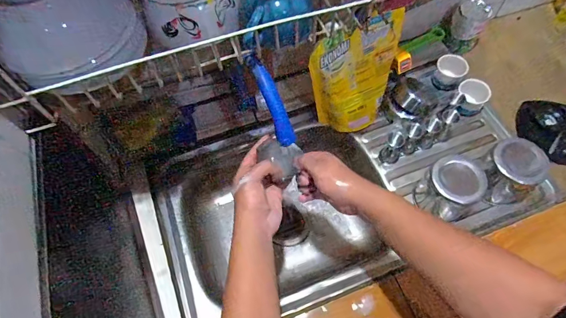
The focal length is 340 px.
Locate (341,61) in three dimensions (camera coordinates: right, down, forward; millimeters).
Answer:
(110, -183, 646)

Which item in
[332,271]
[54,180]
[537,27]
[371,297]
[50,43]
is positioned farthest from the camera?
[537,27]

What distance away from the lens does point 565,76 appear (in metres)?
0.832

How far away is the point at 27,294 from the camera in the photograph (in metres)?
0.315

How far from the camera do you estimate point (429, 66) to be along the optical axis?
2.635ft

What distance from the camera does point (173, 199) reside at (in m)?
0.714

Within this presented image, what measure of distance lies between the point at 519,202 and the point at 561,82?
14.49 inches

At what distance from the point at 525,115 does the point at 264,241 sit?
67.8cm

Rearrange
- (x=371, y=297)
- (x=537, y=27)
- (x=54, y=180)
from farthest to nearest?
1. (x=537, y=27)
2. (x=371, y=297)
3. (x=54, y=180)

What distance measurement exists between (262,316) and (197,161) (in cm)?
46.1

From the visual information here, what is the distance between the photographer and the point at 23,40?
37.3cm

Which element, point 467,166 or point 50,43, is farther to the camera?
point 467,166

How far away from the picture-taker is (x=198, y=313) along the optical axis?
1.993 feet

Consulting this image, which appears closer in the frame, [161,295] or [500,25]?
[161,295]

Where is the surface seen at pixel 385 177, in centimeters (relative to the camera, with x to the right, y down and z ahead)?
(21.8, 4.0, 73.1)

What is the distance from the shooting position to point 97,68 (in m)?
0.420

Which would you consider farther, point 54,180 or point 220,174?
point 220,174

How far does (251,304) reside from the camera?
401 millimetres

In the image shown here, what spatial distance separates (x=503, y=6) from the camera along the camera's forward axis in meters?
0.881

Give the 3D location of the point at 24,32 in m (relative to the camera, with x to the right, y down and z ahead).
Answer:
(-0.280, -0.137, 0.373)

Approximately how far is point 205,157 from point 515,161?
619 mm

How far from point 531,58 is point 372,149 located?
51.0 centimetres

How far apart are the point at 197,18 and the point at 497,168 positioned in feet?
1.865
